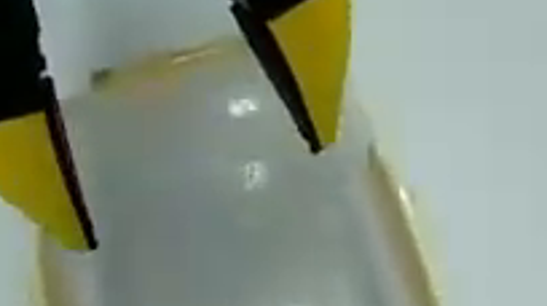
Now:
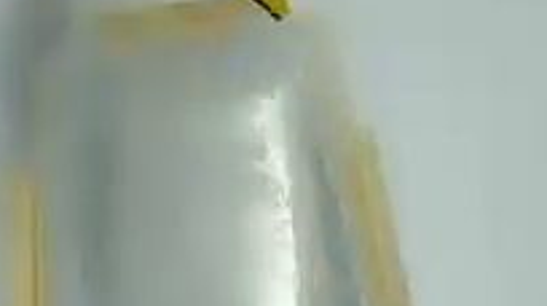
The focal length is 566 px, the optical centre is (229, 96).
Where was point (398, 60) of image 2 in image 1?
[410, 82]
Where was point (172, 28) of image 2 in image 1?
[175, 72]
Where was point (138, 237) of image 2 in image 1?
[164, 292]
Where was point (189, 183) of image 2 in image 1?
[211, 231]
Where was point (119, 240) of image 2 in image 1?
[144, 297]
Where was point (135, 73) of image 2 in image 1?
[142, 122]
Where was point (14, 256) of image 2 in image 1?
out of view
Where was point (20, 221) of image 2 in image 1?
[37, 286]
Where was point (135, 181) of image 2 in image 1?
[154, 234]
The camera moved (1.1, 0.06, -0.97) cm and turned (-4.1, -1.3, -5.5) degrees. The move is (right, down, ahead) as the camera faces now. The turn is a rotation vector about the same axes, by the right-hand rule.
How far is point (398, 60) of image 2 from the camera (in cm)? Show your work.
Match in image 1: (410, 82)
Lens distortion: too large to triangulate
Estimated depth ≈ 27.1 cm
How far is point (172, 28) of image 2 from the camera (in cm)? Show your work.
Match in image 1: (175, 72)
Lens distortion: small
Corrected for the turn = (175, 72) rotated by (4.1, 1.3, 5.5) degrees = (192, 27)
Disparity in x = 192 - 172 = 20 px
Pixels from centre = 192 - 229 = -37 px
Depth = (focal length * move right - pixels from centre * move ahead) / disparity = (566 * 1.1 - (-37) * (-0.97)) / 20 = (622.6 - 35.89) / 20 = 586.71 / 20 = 29.3 cm
